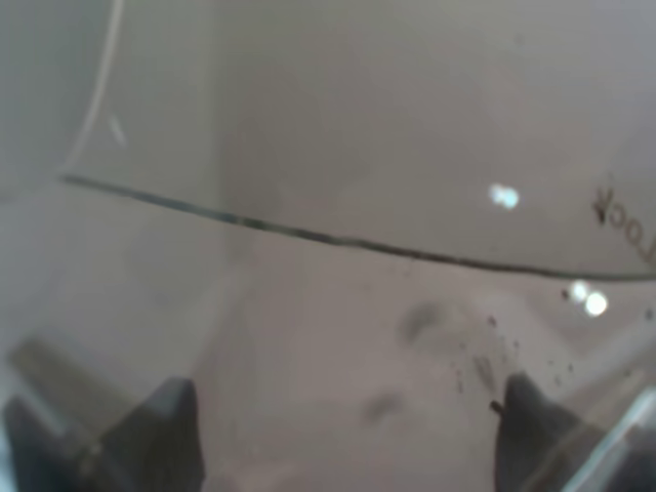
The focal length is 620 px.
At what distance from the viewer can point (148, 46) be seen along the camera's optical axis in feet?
1.004

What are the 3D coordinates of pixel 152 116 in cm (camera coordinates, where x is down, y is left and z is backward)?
(-6.4, 8.6, -30.5)

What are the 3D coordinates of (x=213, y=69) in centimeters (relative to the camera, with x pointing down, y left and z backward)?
(-8.4, 5.5, -29.8)

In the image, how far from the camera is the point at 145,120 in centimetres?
30.5

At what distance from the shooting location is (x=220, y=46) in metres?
0.296

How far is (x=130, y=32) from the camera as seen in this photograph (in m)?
0.307

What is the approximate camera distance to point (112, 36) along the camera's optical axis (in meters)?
0.308

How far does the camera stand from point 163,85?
0.304 metres

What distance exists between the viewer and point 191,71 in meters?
0.301

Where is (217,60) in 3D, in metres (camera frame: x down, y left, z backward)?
(-0.088, 0.053, -0.297)

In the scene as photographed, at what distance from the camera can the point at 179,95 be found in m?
0.302

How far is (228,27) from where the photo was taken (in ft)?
0.970
